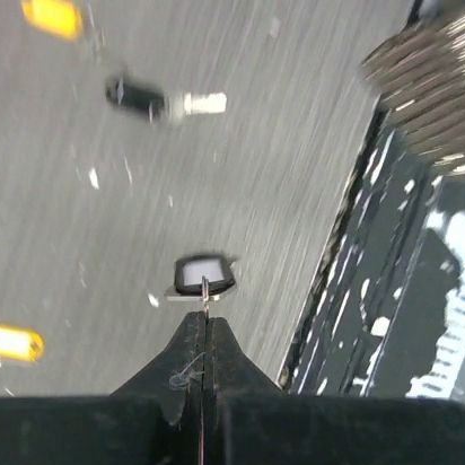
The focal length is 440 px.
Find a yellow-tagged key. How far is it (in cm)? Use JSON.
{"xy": [56, 17], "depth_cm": 33.9}
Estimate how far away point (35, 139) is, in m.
0.35
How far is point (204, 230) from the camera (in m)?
0.35
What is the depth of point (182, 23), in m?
0.34
